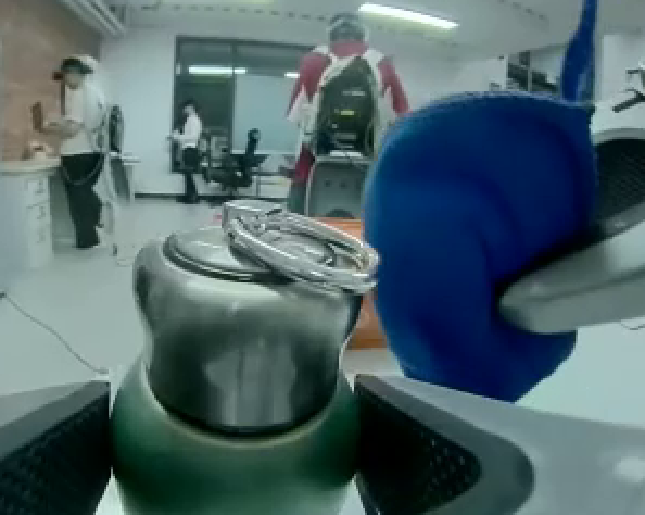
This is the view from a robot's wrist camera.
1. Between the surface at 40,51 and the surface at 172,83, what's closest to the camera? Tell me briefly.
The surface at 40,51, it seems.
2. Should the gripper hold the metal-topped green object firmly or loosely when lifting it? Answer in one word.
Firmly
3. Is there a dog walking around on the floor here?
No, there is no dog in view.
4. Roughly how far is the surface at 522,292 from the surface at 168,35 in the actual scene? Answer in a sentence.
They're about 5.22m apart.
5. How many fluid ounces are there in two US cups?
There are 16 US fluid ounces in two US cups.
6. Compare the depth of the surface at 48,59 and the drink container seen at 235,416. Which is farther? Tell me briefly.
the surface at 48,59
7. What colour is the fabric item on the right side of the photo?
The fabric item on the right is blue.
